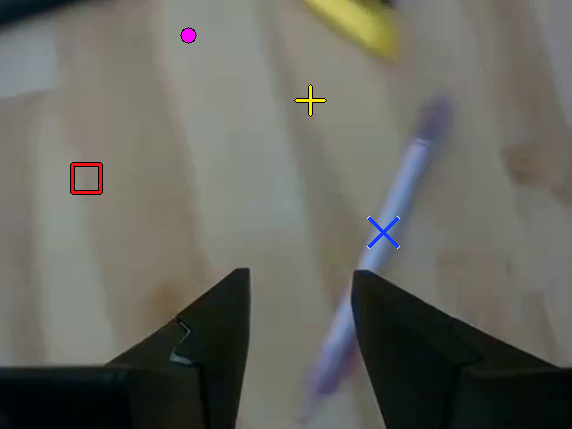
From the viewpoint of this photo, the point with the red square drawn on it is 14.9cm away.
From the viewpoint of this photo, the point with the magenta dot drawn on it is 16.0cm away.
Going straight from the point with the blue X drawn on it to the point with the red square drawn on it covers 12.1cm.
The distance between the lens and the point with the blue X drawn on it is 15.9cm.
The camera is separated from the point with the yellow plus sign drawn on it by 16.3cm.
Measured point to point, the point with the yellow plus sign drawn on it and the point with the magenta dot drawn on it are 5.8cm apart.
